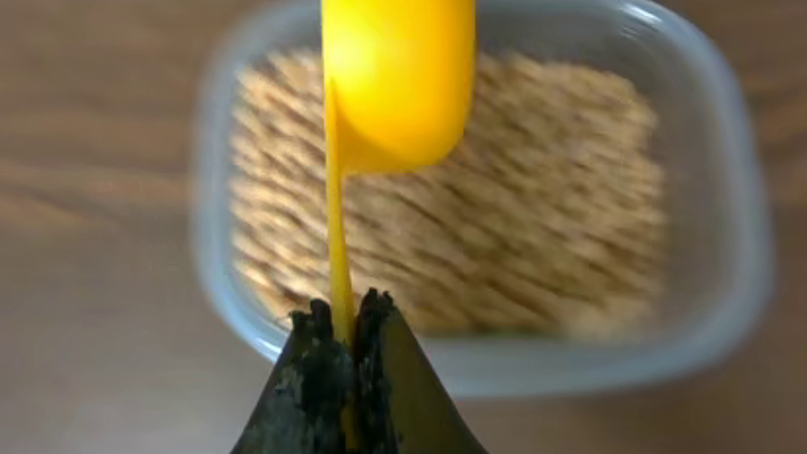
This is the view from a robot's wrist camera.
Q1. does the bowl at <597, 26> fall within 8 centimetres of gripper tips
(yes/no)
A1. no

